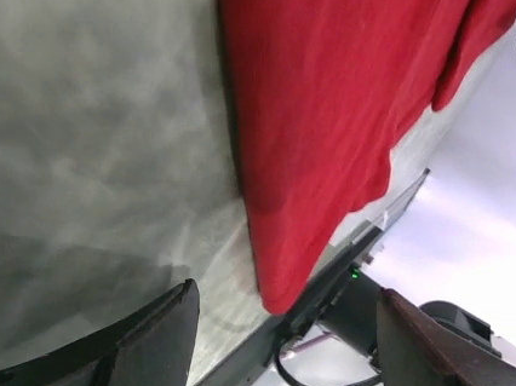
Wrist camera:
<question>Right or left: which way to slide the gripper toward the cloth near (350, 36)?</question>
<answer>right</answer>
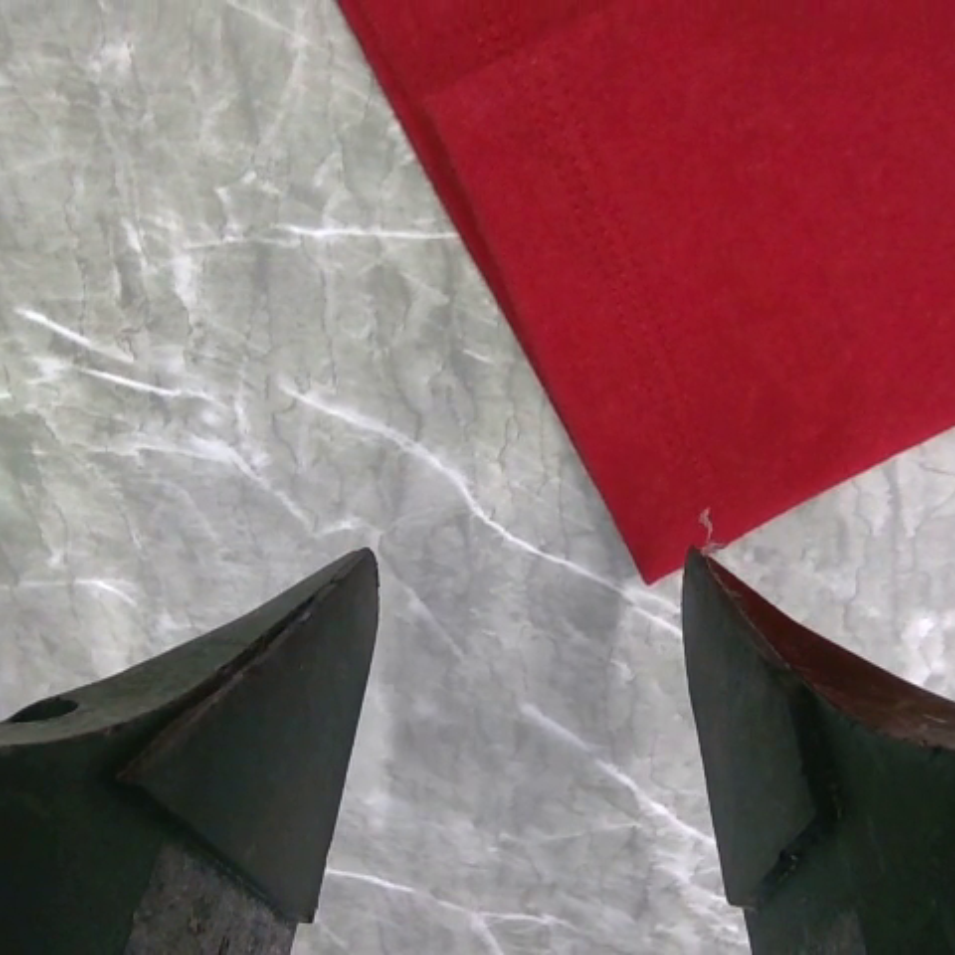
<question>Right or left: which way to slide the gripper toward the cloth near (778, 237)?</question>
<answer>right</answer>
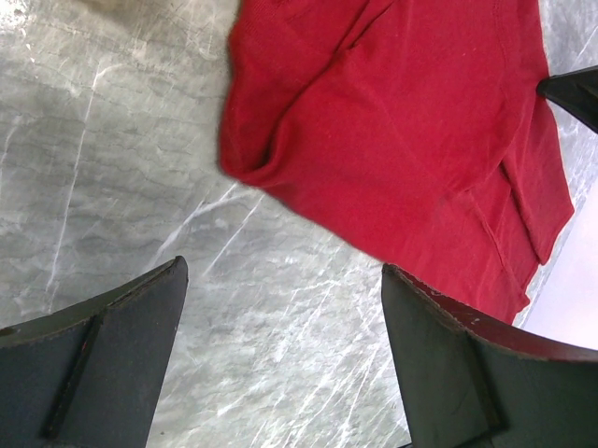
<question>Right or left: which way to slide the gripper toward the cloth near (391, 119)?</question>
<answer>right</answer>
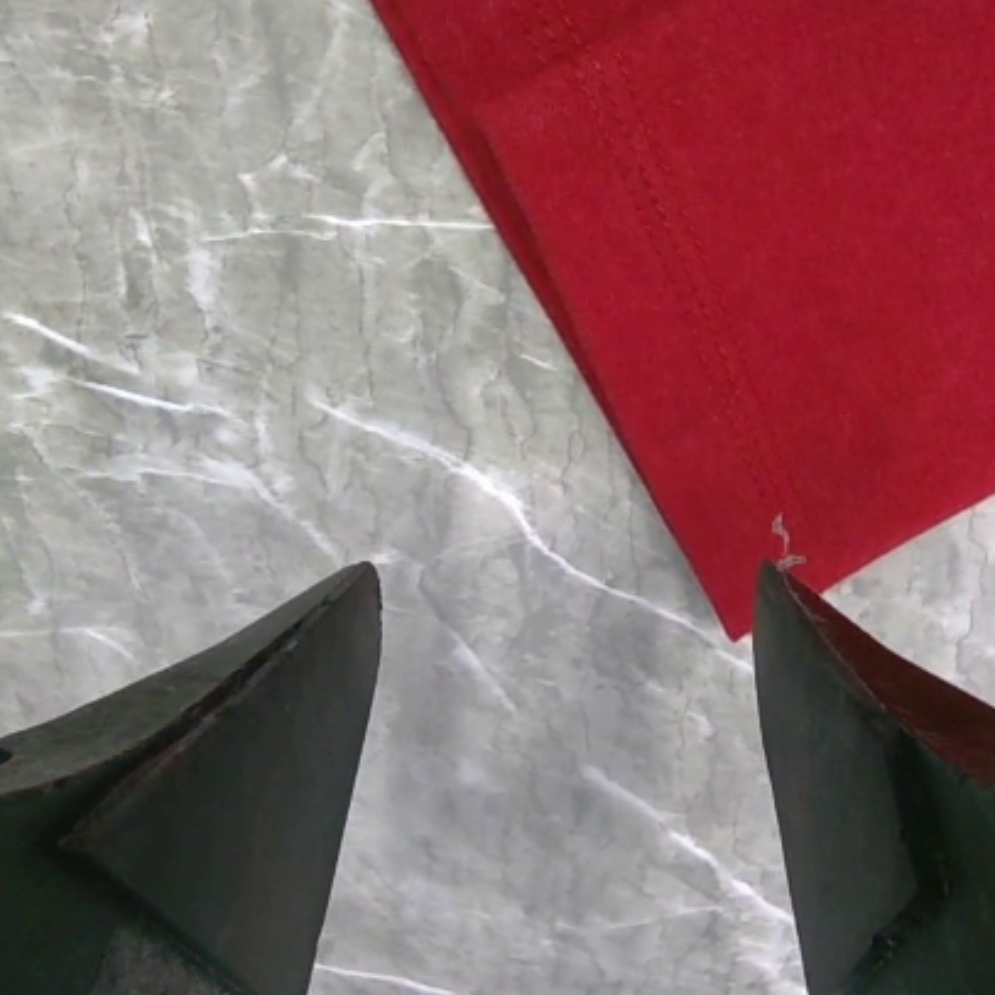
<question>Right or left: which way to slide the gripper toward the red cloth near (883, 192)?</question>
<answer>right</answer>
